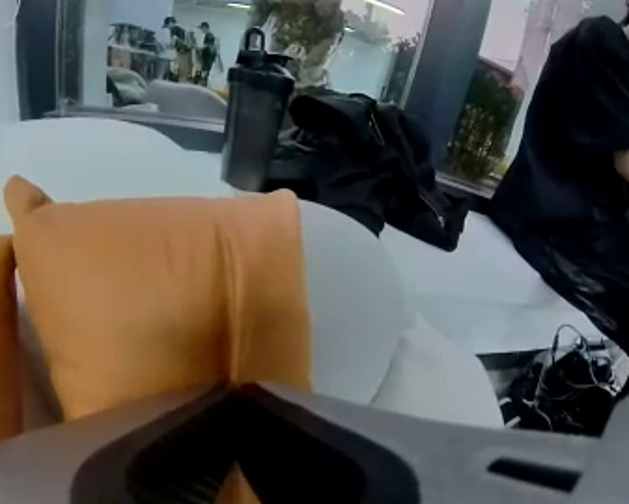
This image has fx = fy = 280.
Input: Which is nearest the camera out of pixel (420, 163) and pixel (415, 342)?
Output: Pixel (415, 342)
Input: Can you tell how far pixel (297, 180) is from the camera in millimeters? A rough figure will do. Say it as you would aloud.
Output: Four hundred forty millimetres
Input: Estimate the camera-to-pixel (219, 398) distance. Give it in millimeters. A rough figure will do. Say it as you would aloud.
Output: Ninety millimetres
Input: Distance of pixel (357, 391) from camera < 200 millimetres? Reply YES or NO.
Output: NO
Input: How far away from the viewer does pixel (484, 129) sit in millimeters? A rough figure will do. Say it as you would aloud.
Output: Seven hundred sixty-nine millimetres
